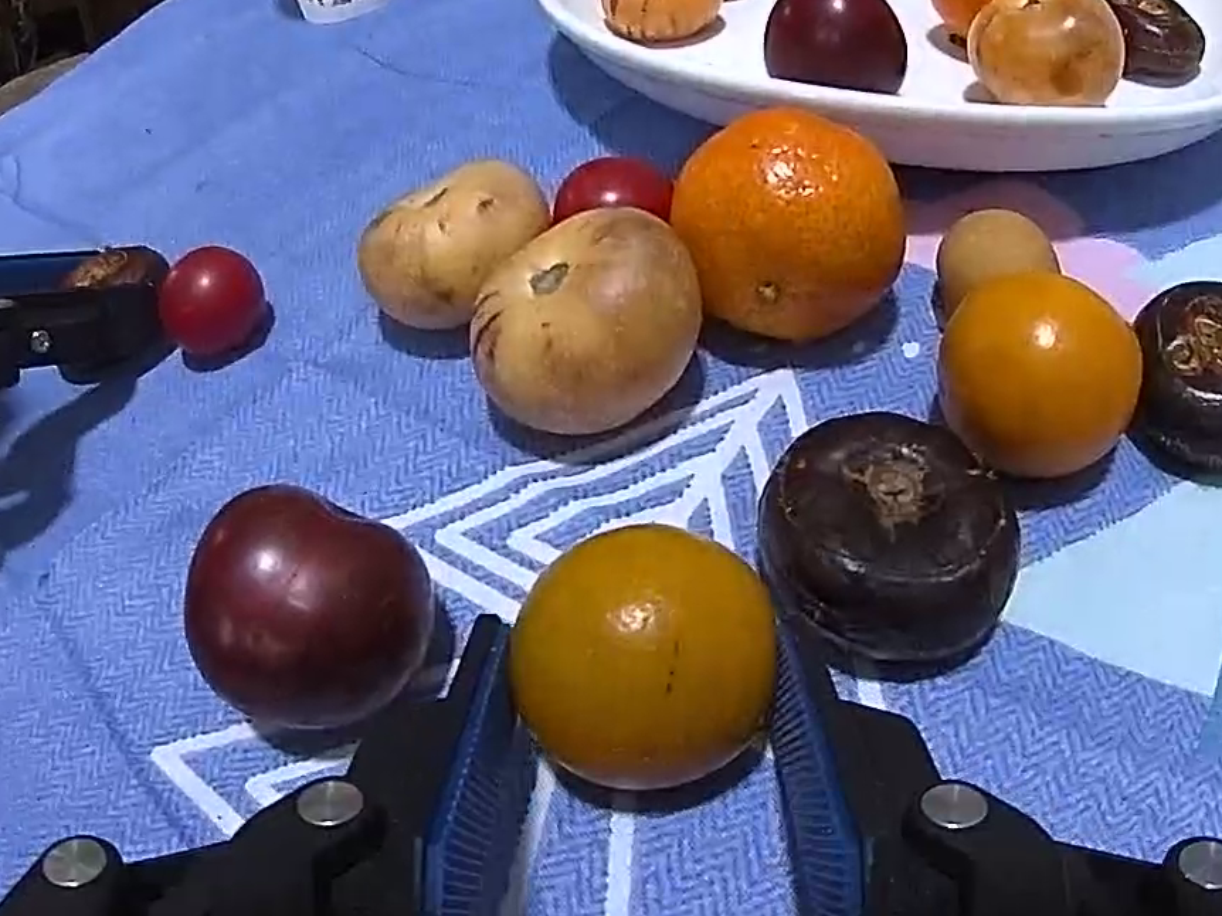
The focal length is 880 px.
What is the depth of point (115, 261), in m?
0.20
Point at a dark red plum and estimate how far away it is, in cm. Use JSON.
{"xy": [309, 606], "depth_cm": 11.7}
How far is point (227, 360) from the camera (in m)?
0.20
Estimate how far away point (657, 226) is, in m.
0.16
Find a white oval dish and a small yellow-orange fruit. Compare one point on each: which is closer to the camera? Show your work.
White oval dish: at (926, 135), depth: about 18.3 cm
Small yellow-orange fruit: at (642, 655), depth: about 10.6 cm
Compare the depths: 10.6 < 18.3
Answer: small yellow-orange fruit
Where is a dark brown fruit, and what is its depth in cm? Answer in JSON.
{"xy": [890, 539], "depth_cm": 12.4}
